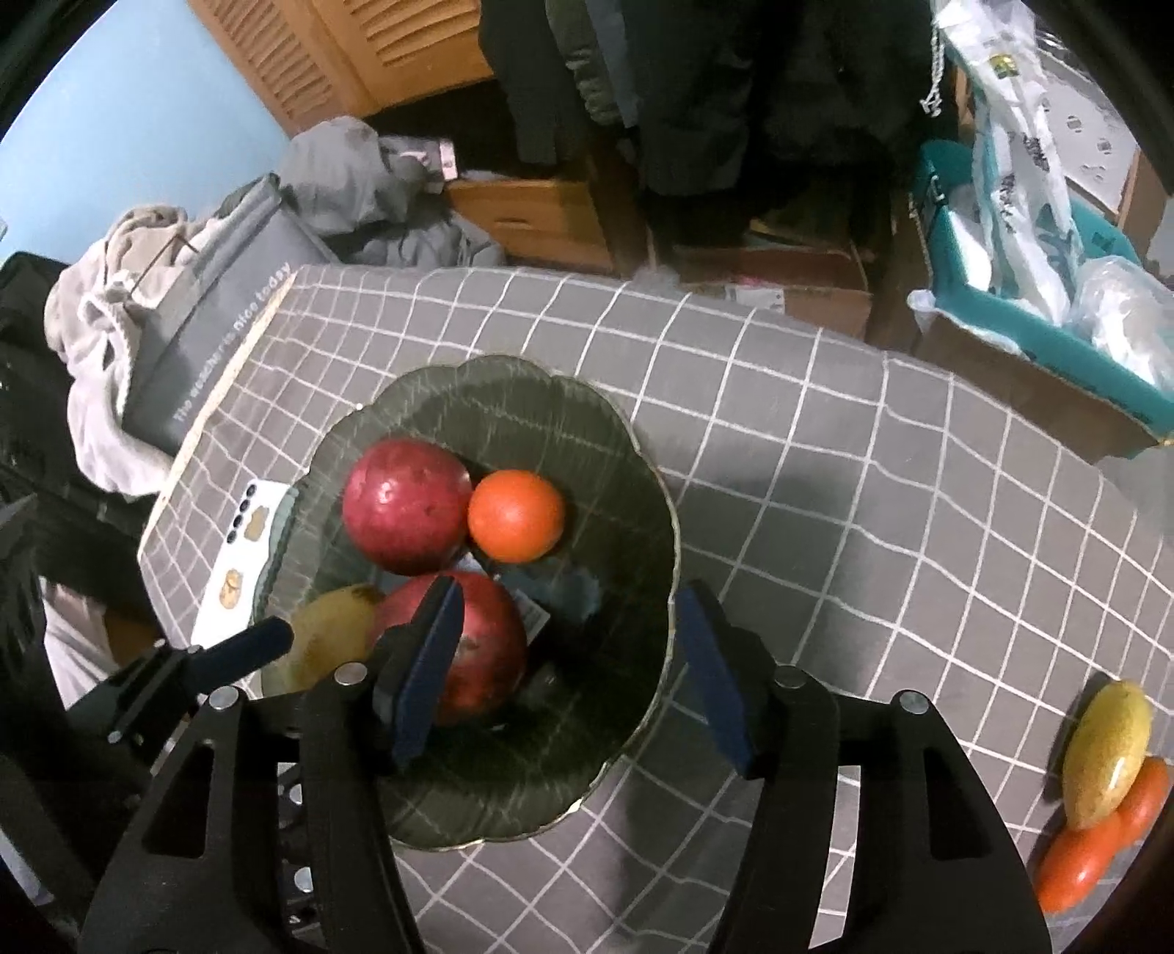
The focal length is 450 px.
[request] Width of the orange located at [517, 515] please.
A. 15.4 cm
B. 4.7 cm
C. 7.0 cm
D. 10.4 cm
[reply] B
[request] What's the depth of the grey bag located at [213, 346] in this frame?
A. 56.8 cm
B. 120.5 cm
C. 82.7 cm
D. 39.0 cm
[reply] D
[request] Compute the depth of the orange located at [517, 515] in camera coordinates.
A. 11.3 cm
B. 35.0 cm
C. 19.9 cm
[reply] C
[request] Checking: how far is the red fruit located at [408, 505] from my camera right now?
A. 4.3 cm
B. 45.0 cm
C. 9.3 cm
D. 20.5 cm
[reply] D
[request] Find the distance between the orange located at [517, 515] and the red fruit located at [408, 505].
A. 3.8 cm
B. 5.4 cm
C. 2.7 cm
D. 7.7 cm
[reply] B
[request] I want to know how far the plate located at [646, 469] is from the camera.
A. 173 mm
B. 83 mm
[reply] A
